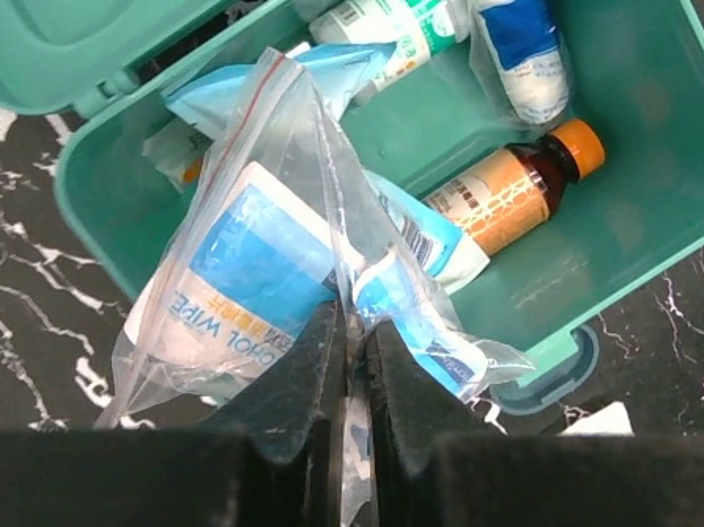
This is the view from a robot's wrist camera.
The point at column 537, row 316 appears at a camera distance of 0.246 meters.
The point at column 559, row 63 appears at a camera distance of 0.282 meters.
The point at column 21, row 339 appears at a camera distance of 0.339 meters.
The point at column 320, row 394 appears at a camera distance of 0.090 meters.
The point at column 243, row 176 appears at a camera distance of 0.133 meters.
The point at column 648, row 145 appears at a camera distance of 0.270 meters.
